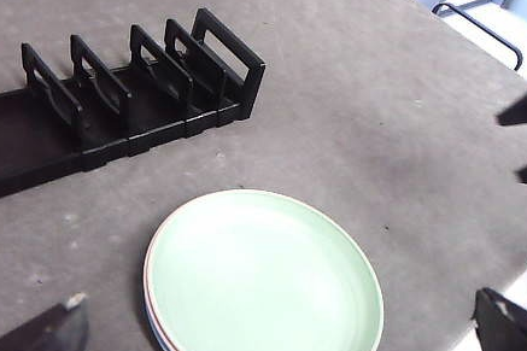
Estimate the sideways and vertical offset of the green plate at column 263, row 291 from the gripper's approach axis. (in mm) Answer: 19 to the left, then 197 down
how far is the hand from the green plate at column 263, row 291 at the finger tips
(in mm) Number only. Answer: 375
